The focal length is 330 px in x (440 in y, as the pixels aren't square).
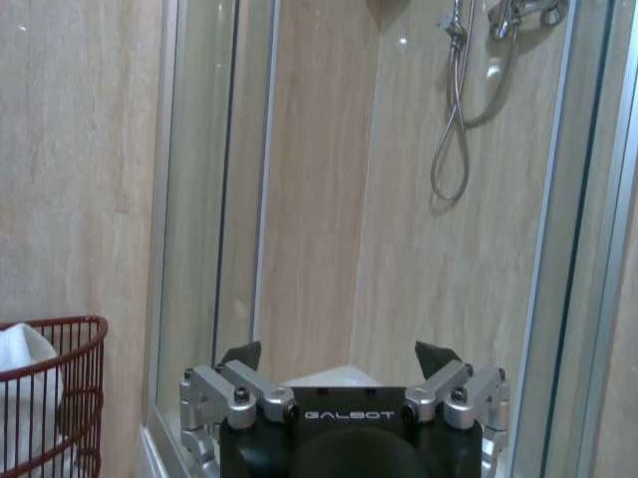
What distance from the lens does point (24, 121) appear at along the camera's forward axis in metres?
0.723

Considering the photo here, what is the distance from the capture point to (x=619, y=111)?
0.828 meters

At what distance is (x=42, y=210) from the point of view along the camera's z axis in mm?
757

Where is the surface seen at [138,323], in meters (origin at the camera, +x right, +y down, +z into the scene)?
(-0.519, 0.166, 0.910)

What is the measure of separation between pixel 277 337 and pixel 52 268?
70.3 centimetres

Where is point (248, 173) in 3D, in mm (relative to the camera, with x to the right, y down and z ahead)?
(-139, -102, 619)

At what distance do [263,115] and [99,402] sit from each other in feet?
2.163

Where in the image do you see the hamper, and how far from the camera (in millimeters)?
[60, 398], 674 millimeters

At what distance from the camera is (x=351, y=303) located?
146.6 centimetres

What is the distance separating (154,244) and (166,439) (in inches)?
15.42

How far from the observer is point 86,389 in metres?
0.738

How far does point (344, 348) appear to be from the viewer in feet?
4.820

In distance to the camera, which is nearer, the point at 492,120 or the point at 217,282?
the point at 217,282

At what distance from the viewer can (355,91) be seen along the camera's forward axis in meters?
1.355

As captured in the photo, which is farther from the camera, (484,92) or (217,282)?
(484,92)

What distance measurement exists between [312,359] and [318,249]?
35.4 cm

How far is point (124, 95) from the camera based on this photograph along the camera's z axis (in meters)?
0.833
